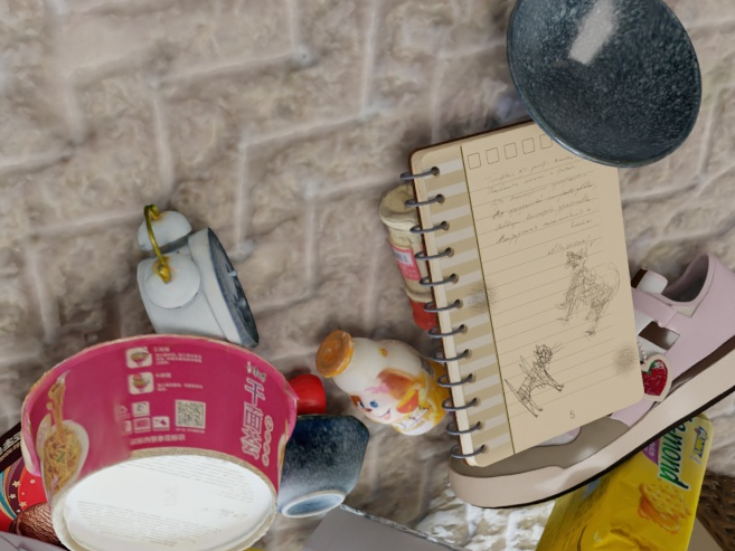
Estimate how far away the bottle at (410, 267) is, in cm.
72.3
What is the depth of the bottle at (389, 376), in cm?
76.6
